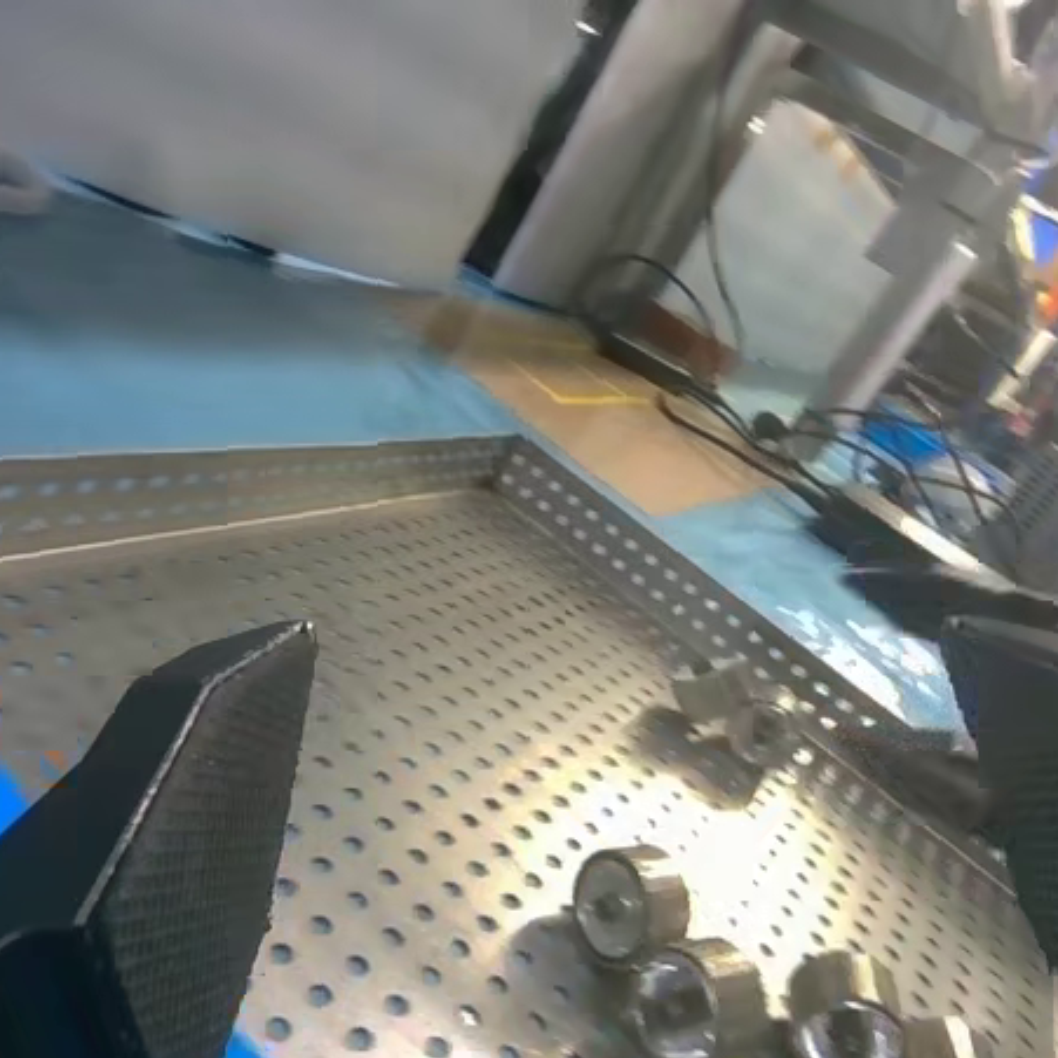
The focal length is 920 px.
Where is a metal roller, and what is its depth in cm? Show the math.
Position in the image: (629, 890)
Edges: (605, 851), (653, 950)
Span in pixels = √((653 - 605)² + (950 - 851)²) = 110 px
Physical span ≈ 3.1 cm
Distance = focal length · physical span / span in pixels = 920 · 3.1 / 110 = 25.9 cm
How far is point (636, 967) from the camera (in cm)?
26.0
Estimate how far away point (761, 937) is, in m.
0.316
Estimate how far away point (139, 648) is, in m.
0.282
